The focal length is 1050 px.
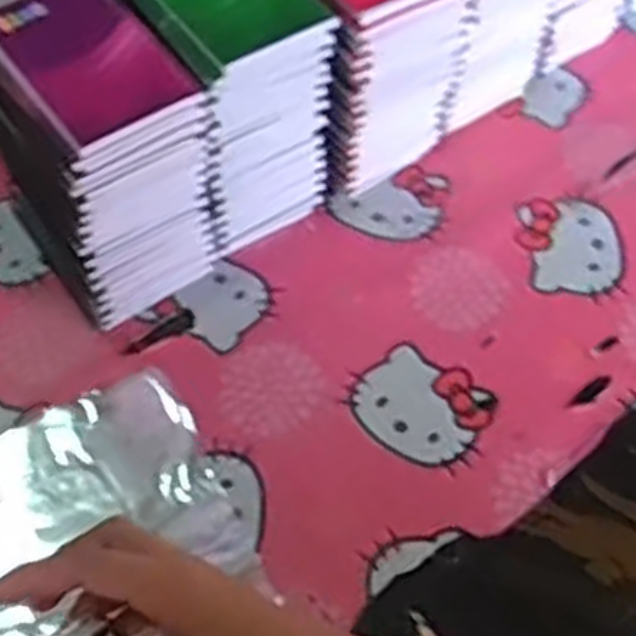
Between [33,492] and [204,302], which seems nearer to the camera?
[33,492]

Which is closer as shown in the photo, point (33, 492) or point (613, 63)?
point (33, 492)

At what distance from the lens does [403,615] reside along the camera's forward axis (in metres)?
0.60

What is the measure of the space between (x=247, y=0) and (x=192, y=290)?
19.9 cm

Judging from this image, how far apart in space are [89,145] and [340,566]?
10.88 inches

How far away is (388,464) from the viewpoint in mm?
650

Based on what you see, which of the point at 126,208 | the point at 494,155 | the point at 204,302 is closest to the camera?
the point at 126,208

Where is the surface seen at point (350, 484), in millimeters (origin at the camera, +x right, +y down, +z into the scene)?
(19, 99, 640)

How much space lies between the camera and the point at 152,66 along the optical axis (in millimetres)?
579

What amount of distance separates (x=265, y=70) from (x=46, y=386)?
0.795 ft

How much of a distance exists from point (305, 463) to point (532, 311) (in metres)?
0.19

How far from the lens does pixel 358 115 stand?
687 millimetres

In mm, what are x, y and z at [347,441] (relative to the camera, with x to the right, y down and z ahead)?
(17, 76, 657)

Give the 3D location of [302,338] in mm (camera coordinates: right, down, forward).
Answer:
(-10, 13, 695)

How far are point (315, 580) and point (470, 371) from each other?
0.561 ft

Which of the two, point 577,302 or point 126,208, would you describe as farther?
point 577,302

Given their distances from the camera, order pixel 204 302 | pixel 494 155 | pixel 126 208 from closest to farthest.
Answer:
pixel 126 208, pixel 204 302, pixel 494 155

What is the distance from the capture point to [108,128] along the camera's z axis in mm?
565

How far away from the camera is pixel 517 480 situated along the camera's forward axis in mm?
646

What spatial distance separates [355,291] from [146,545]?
30.3 centimetres

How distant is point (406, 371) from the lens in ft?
2.25

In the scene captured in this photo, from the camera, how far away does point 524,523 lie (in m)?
0.63

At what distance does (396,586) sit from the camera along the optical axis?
60.9cm
